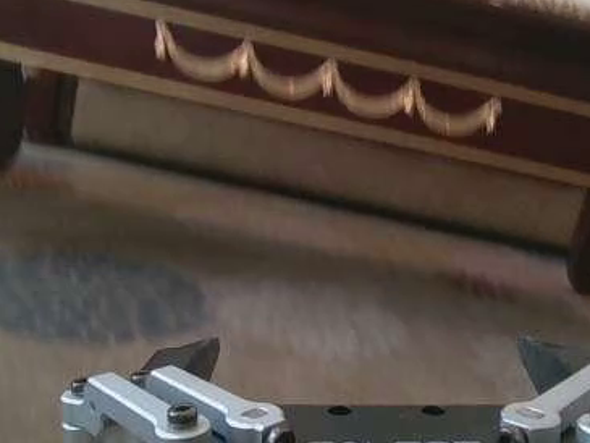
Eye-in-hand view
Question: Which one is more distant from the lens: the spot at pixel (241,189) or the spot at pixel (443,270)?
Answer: the spot at pixel (241,189)

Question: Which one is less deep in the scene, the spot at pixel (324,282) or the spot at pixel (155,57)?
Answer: the spot at pixel (155,57)

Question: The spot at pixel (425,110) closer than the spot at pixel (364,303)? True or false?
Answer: true

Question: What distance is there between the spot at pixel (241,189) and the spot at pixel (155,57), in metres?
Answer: 1.21 m

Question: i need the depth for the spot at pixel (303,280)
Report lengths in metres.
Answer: 1.21 m

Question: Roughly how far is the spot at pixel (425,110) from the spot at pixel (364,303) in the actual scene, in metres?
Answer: 0.44 m

